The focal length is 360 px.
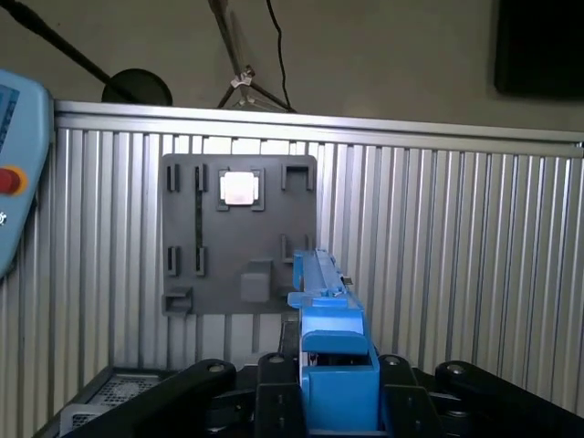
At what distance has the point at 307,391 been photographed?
0.104 m

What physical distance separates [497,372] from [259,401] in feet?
1.823

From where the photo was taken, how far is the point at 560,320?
0.523 m

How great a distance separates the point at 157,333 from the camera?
0.488 m

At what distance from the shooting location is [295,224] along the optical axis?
48.8cm

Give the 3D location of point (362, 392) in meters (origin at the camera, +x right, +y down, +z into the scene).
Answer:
(0.021, 0.049, 0.105)

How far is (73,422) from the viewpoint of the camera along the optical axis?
343 millimetres

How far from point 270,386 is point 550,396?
0.612m

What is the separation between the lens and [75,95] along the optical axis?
1258mm

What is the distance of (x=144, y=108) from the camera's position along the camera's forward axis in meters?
0.479

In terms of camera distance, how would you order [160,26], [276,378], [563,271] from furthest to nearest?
[160,26] > [563,271] > [276,378]

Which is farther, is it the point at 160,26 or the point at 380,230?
the point at 160,26

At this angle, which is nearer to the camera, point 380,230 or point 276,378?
point 276,378

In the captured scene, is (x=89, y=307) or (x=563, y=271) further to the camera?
(x=563, y=271)

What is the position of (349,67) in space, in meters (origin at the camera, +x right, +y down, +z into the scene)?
(0.211, -0.579, 1.327)

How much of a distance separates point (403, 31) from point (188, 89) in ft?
2.719

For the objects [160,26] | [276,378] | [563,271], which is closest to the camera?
[276,378]

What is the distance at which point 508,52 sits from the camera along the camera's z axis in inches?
51.37

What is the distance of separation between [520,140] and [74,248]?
0.643 meters

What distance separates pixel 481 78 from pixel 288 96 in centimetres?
73.8

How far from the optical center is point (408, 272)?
1.676ft

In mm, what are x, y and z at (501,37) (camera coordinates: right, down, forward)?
(788, -700, 1343)

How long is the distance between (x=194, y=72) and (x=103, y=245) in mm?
985
